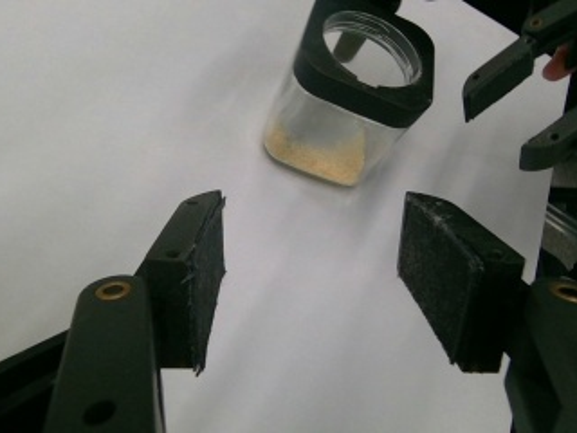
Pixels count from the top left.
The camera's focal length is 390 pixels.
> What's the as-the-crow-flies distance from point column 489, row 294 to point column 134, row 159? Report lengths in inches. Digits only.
8.0
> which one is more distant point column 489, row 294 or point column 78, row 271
point column 78, row 271
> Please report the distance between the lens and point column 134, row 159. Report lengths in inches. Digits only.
8.8
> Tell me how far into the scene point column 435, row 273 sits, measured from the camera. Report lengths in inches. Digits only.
3.5
